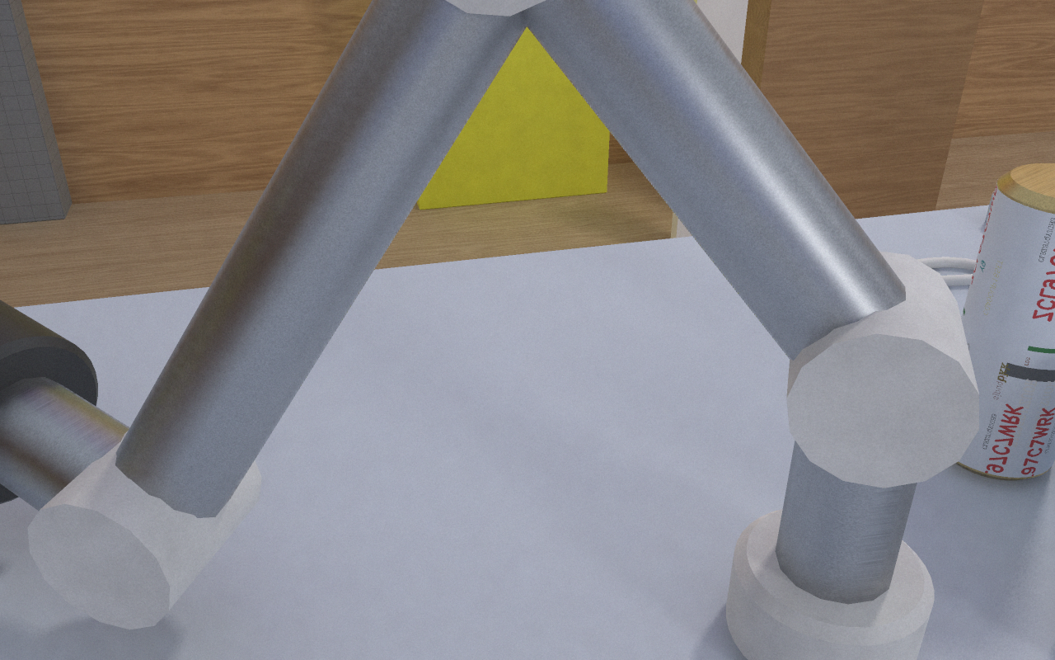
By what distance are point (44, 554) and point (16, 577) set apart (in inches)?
3.36

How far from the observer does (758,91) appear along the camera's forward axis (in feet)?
0.861

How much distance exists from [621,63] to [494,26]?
0.035 m

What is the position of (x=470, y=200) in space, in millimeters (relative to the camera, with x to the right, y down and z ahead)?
(-162, -365, 2660)

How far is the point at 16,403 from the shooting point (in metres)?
0.331

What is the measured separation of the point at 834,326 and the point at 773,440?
0.194 metres

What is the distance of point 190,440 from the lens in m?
0.291

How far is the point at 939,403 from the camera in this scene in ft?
0.854

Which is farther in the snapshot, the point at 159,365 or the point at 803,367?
the point at 159,365

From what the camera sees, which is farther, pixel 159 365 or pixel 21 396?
pixel 159 365

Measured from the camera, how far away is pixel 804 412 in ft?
0.897

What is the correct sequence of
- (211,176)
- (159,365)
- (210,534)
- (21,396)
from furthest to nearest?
(211,176) → (159,365) → (21,396) → (210,534)

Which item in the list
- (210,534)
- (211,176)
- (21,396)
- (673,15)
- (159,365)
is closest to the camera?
(673,15)

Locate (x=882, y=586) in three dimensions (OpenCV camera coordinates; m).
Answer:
(0.119, 0.086, 0.314)

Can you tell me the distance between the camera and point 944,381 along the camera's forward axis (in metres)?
0.257

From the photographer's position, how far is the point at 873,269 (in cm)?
26.8

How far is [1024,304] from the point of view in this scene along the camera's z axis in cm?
38.3

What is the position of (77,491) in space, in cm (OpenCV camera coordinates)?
(-14.1, 5.0, 29.3)

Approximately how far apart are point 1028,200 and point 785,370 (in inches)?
6.52

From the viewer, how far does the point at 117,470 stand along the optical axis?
0.991 ft

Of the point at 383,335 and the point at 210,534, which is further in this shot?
the point at 383,335

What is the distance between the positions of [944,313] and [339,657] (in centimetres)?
23.4

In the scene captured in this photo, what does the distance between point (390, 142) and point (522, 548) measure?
19.4 centimetres
